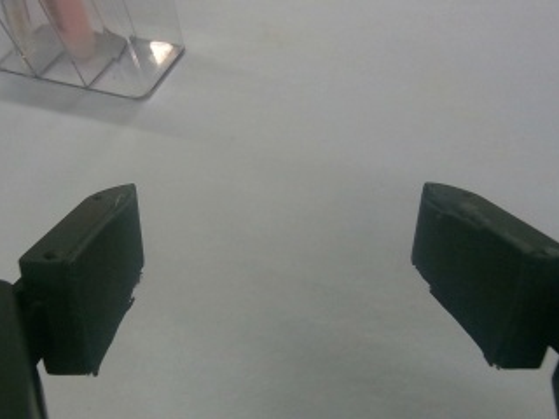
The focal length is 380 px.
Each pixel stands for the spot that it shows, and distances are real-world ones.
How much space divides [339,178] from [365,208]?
2.1cm

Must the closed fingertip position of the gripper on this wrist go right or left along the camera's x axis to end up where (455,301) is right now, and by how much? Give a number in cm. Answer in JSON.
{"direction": "right", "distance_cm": 3.9}

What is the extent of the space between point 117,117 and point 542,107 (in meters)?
0.236

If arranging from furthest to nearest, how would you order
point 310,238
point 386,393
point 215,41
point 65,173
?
1. point 215,41
2. point 65,173
3. point 310,238
4. point 386,393

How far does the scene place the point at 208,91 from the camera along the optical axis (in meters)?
0.229

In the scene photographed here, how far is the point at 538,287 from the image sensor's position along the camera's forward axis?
72 mm

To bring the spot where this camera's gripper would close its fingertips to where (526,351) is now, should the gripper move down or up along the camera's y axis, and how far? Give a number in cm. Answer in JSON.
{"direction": "down", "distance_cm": 2.1}

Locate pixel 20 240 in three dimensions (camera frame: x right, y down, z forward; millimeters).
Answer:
(-125, 15, 174)

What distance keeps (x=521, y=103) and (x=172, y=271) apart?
204 millimetres

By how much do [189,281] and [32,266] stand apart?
0.101 meters

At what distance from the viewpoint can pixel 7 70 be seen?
0.810 feet

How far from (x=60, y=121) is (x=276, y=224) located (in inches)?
5.91

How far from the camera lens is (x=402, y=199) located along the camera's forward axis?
18.3 centimetres

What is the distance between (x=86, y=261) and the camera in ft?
0.225

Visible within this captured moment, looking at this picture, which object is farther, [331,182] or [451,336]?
[331,182]

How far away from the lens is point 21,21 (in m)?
0.203

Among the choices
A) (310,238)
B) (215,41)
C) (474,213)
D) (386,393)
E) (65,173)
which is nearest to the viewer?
(474,213)

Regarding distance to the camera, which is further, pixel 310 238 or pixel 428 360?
pixel 310 238

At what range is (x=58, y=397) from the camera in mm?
137

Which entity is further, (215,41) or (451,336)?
(215,41)

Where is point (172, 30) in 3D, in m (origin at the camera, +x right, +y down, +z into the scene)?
(-0.068, -0.113, 0.235)

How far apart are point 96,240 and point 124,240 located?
0.043 feet

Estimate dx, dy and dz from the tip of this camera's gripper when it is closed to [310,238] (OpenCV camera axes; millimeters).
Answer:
(13, 7, 60)

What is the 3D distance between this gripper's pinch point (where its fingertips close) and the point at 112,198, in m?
0.048

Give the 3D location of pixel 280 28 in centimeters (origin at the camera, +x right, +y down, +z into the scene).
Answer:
(0.0, -12.6, 26.4)

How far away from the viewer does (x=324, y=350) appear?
0.480 ft

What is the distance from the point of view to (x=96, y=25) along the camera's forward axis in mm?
186
